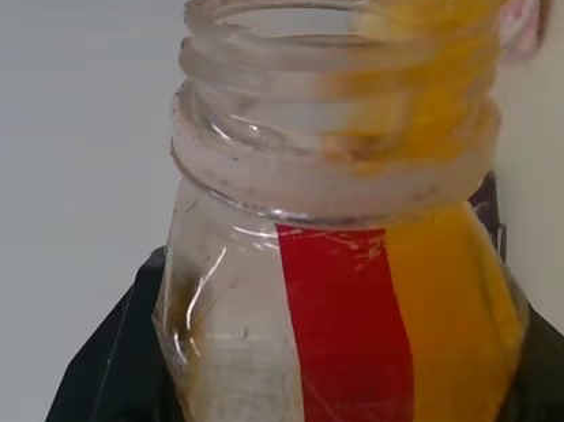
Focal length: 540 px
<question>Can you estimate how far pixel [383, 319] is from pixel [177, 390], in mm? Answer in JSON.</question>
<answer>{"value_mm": 26}</answer>
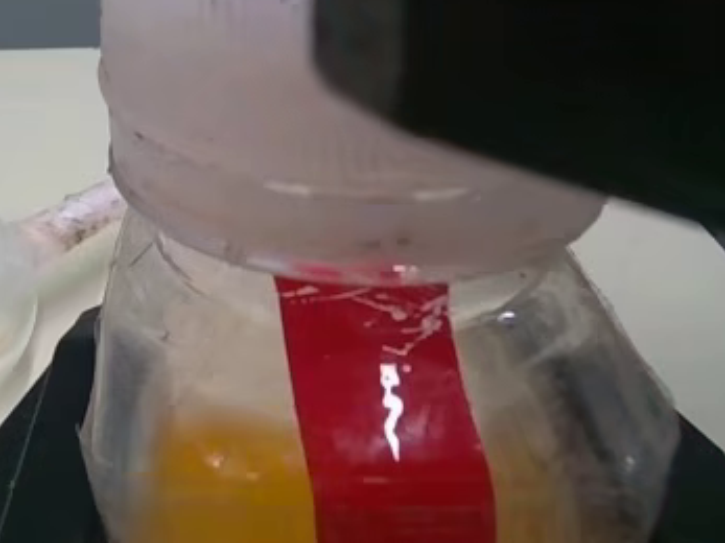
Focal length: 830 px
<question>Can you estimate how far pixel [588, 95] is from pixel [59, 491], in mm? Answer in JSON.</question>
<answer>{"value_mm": 47}</answer>
